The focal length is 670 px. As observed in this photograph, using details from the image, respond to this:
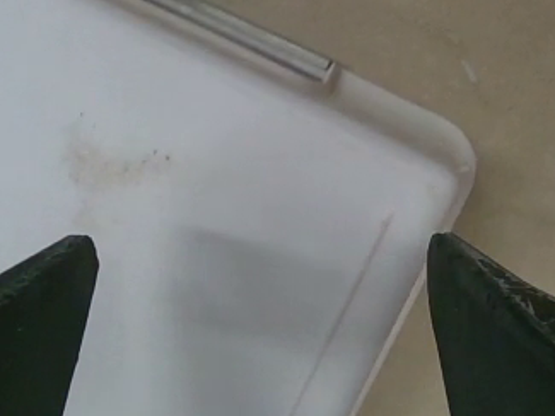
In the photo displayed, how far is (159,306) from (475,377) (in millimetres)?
95

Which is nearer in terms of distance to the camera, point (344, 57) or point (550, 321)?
point (550, 321)

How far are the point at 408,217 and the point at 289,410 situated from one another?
59 mm

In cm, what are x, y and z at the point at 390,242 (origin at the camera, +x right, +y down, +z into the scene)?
(2.8, 0.9, 16.9)

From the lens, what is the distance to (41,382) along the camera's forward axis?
0.120m

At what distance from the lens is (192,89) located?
175mm

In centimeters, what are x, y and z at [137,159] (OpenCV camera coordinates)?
(-3.8, -1.3, 18.0)

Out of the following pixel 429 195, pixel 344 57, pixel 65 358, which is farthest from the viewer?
pixel 344 57

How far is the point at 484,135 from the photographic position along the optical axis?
240 mm

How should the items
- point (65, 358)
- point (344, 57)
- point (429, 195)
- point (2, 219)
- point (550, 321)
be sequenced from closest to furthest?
1. point (550, 321)
2. point (65, 358)
3. point (429, 195)
4. point (2, 219)
5. point (344, 57)

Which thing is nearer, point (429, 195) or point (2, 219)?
point (429, 195)

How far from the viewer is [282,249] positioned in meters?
0.174

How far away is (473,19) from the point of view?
9.34 inches

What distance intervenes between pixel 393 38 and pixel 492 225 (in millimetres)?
79

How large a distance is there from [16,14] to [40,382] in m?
0.112

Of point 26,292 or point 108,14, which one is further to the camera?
point 108,14

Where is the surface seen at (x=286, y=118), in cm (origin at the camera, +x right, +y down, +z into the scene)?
(0.2, -2.3, 17.1)

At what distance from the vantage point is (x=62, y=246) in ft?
0.443

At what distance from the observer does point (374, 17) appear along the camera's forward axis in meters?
0.245

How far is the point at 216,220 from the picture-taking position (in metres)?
0.177

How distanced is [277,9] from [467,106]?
0.082 metres

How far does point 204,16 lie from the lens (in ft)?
0.852

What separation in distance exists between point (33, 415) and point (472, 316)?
76 mm
